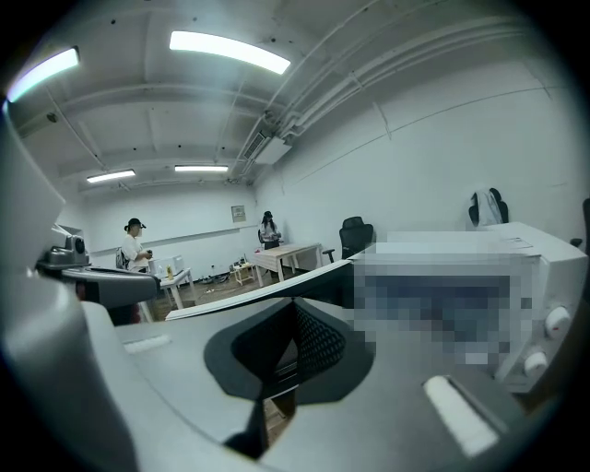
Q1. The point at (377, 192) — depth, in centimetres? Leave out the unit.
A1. 175.1

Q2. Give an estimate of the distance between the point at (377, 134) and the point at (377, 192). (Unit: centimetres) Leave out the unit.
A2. 84.7

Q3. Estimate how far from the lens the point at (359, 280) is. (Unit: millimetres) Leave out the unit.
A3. 305

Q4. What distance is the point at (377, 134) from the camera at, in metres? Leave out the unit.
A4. 1.566

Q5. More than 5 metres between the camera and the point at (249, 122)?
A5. no

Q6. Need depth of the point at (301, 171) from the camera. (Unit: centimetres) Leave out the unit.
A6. 289.2

